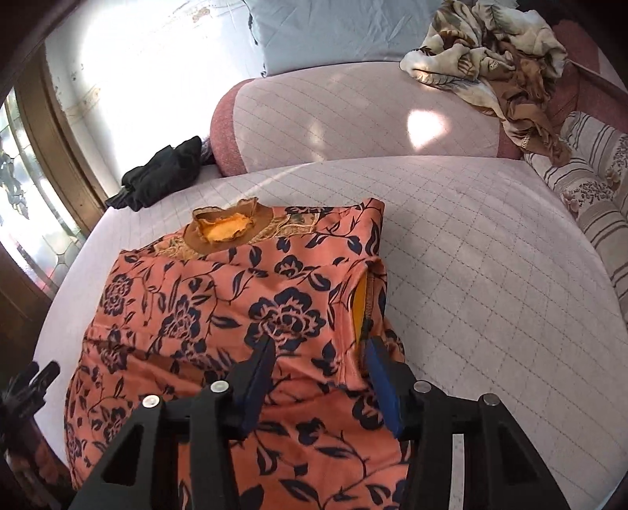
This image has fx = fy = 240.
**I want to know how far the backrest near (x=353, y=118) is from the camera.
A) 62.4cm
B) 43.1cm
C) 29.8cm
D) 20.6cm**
B

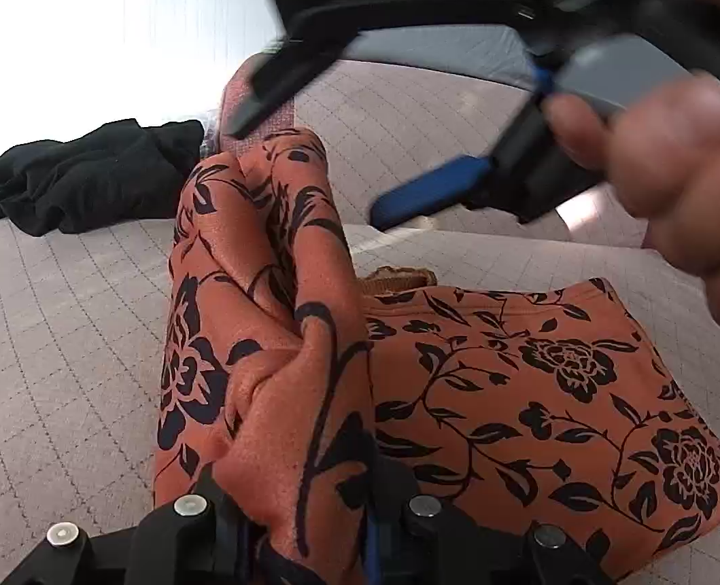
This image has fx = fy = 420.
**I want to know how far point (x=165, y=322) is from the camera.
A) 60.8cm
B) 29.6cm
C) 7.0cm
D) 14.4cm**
B

